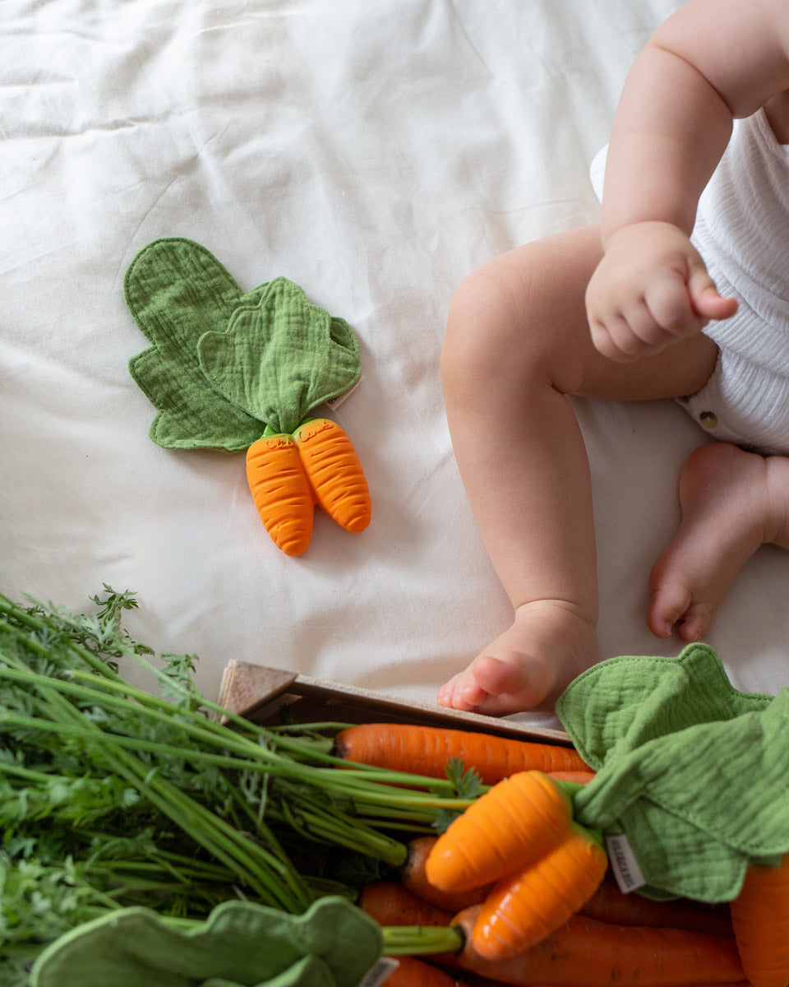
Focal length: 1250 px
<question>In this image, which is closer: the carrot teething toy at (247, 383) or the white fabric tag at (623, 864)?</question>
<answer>the white fabric tag</answer>
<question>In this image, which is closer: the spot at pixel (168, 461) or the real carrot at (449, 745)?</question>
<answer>the real carrot at (449, 745)</answer>
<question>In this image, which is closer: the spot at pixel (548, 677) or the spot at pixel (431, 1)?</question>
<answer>the spot at pixel (548, 677)</answer>
